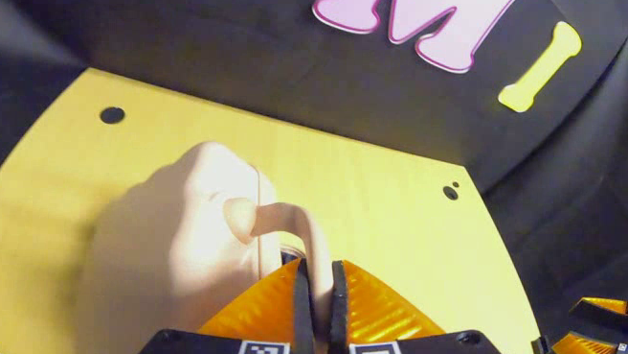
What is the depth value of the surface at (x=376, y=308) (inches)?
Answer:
3.9 inches
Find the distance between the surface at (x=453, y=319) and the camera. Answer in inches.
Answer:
20.3 inches
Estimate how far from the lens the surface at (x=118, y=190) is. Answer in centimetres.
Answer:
44.6 centimetres
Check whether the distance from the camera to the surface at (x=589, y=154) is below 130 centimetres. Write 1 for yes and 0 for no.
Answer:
1
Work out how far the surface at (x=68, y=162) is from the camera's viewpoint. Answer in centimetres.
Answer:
42.1 centimetres
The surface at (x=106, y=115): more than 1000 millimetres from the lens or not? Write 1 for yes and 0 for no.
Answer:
0
